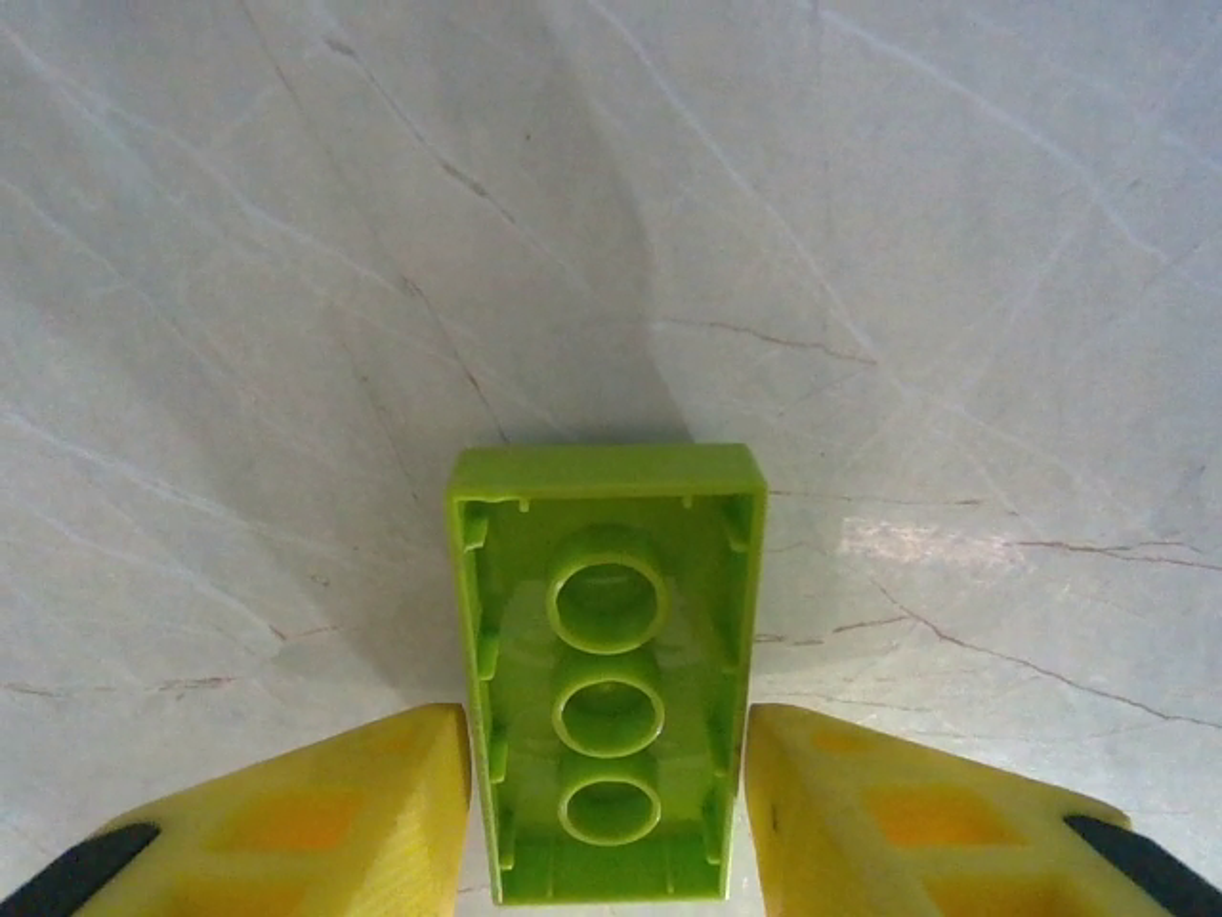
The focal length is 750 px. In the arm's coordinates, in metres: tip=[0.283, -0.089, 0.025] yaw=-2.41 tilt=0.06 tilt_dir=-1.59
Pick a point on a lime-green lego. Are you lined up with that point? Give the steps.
Lime-green lego: pixel (608, 558)
Spot straight below the gripper: (606, 744)
Error right in the picture ≈ -0.001 m
Error up in the picture ≈ 0.029 m
Picture right, in the arm's axes = (cos(yaw), sin(yaw)) = (cos(-2.41), sin(-2.41)) = (-0.744, -0.668)
Picture up, in the arm's axes = (-sin(yaw), cos(yaw)) = (0.668, -0.744)
Move = error right × picture right + error up × picture up = -0.001 × (-0.744, -0.668) + 0.029 × (0.668, -0.744) = (0.020, -0.021) m
Target = tip + move = (0.283, -0.089) + (0.020, -0.021) = (0.303, -0.110) m
Distance to move = √(0.020² + (-0.021)²) = 0.029 m
Lined up (within 0.02 m)? 0.029 ≥ 0.02, so no
